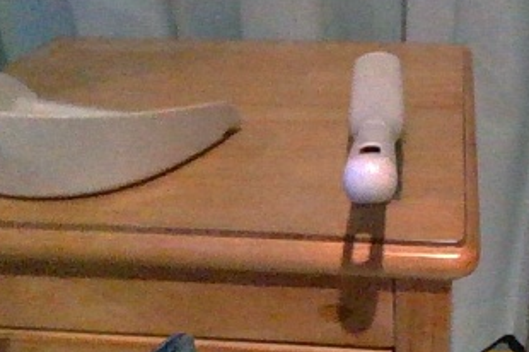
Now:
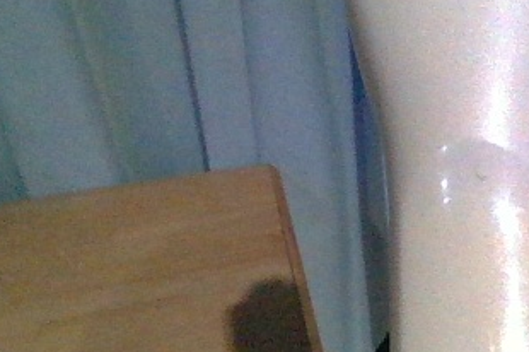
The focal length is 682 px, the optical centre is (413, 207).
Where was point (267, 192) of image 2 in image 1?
[456, 64]
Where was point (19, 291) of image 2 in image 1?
[217, 99]
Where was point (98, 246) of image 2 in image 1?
[291, 80]
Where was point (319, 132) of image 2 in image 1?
[520, 20]
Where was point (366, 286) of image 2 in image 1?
out of view
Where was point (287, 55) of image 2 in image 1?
out of view
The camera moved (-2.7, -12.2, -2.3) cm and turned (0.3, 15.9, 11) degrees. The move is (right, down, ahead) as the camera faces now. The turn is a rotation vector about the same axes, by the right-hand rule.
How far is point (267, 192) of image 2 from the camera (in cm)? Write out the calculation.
Match in image 1: (456, 64)
Lens distortion: small
Corrected for the turn = (456, 64) rotated by (-0.3, -15.9, -11) degrees = (237, 77)
Parallax in y = 77 - 192 = -115 px
Pixels from centre = 77 - 207 = -130 px
Depth = (focal length * move down - pixels from centre * move ahead) / parallax = (682 * (-12.2) - (-130) * (-2.3)) / (-115) = (-8320.4 - 299) / (-115) = -8619.4 / (-115) = 75.0 cm
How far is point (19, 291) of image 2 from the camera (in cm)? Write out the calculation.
Match in image 1: (217, 99)
Lens distortion: small
Corrected for the turn = (217, 99) rotated by (-0.3, -15.9, -11) degrees = (-31, 153)
Parallax in y = 153 - 291 = -138 px
Pixels from centre = 153 - 207 = -54 px
Depth = (focal length * move down - pixels from centre * move ahead) / parallax = (682 * (-12.2) - (-54) * (-2.3)) / (-138) = (-8320.4 - 124.2) / (-138) = -8444.6 / (-138) = 61.2 cm
